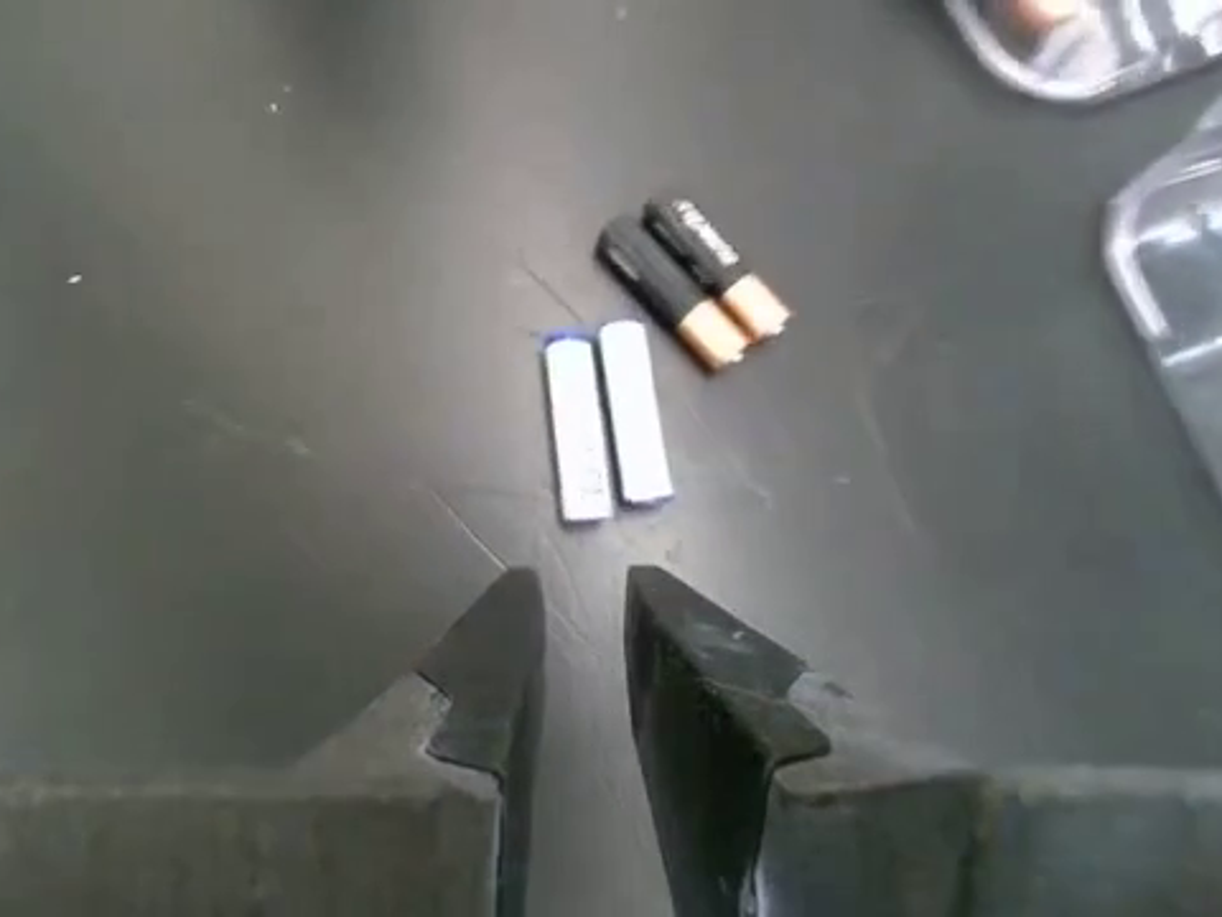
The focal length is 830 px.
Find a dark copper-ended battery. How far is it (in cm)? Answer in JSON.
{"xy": [632, 255], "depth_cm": 20.2}
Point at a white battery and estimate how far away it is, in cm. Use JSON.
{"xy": [627, 360], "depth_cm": 19.6}
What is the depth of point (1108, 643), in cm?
19.1
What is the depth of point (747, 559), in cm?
19.2
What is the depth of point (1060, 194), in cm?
21.7
